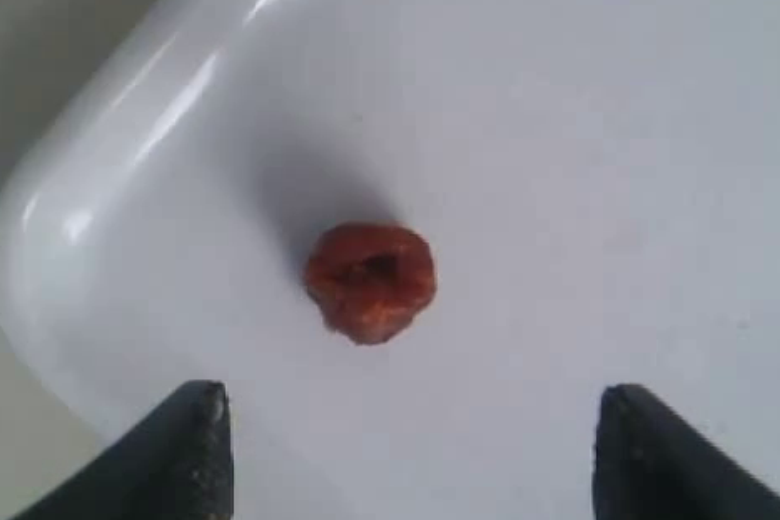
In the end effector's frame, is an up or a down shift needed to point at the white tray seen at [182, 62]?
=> The gripper should go up.
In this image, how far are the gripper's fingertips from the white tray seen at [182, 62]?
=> The gap is 9.1 centimeters.
